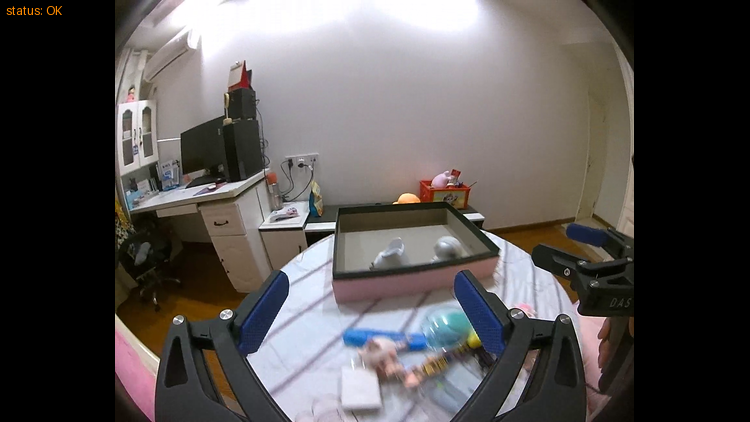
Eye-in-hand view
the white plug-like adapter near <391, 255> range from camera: 12.0 in.
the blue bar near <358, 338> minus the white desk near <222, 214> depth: -25.9 in.
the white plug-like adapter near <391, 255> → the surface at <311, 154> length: 47.6 in.
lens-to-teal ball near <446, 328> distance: 8.0 in.
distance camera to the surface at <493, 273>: 11.9 in.
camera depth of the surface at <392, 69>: 43.8 in.
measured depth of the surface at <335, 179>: 55.5 in.
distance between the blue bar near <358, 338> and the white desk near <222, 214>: 40.7 in.
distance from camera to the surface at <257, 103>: 43.4 in.
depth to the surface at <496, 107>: 49.1 in.
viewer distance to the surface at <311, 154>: 52.0 in.
